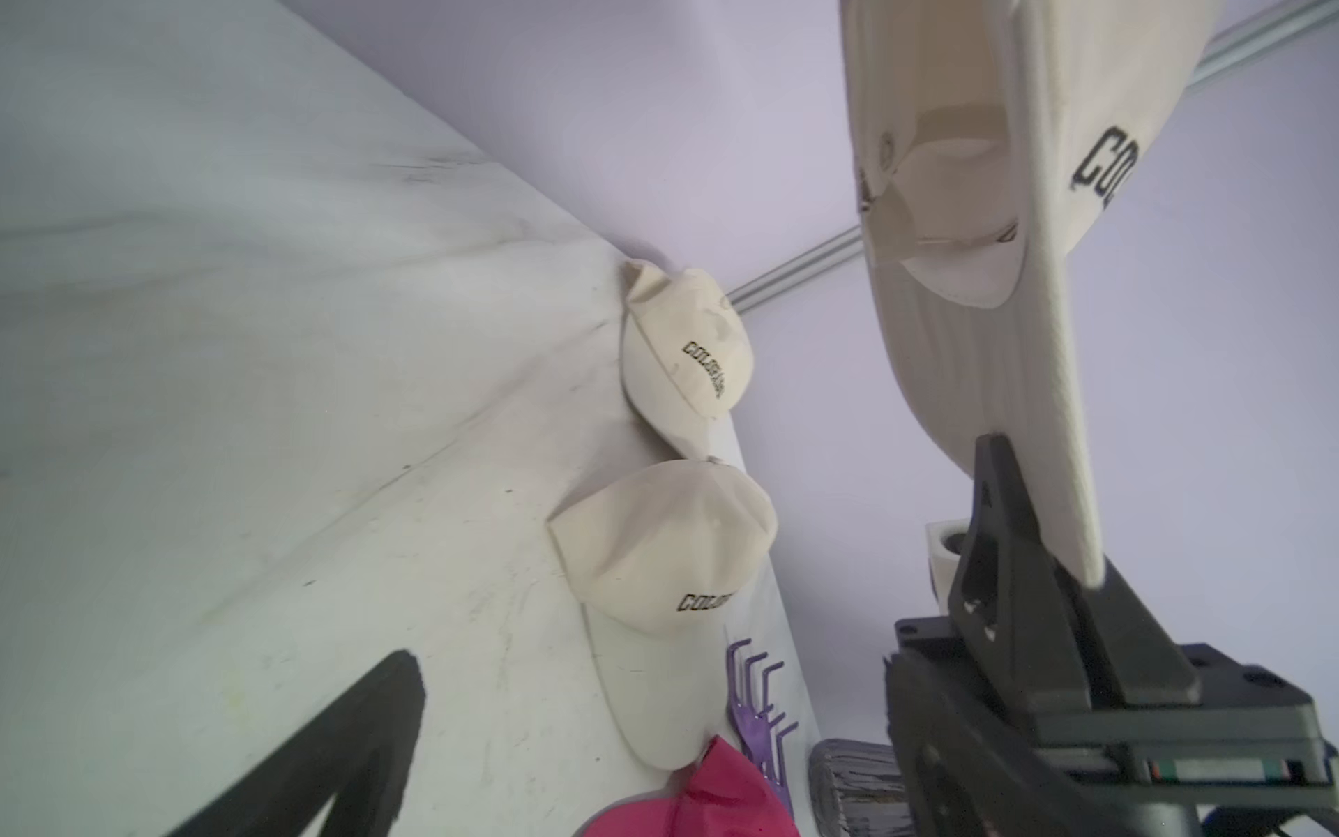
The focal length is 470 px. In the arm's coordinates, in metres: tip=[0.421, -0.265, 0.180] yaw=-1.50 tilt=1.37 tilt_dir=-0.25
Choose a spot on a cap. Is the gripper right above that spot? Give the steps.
Cap: at (685, 341)
Spot straight below the gripper: (270, 752)
Error right in the picture ≈ 0.201 m
Error up in the picture ≈ 0.359 m
Picture right, in the arm's axes = (cos(yaw), sin(yaw)) = (cos(-1.50), sin(-1.50)) = (0.071, -0.997)
Picture up, in the arm's axes = (-sin(yaw), cos(yaw)) = (0.997, 0.071)
Move = error right * picture right + error up * picture up = 0.201 * (0.071, -0.997) + 0.359 * (0.997, 0.071) = (0.372, -0.175) m
New position = tip + move = (0.421, -0.265) + (0.372, -0.175) = (0.793, -0.440) m
Distance to move = sqrt(0.372^2 + (-0.175)^2) = 0.411 m
Lined up (within 0.02 m)? 0.411 >= 0.02, so no
